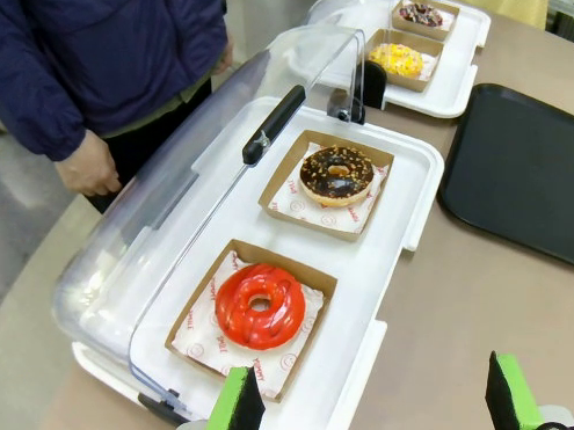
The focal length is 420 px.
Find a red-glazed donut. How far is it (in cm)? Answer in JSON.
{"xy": [254, 329], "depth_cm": 39.5}
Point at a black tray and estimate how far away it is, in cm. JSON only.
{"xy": [524, 174], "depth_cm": 58.9}
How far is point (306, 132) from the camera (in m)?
0.561
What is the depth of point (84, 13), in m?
0.418
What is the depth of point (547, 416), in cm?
9.8
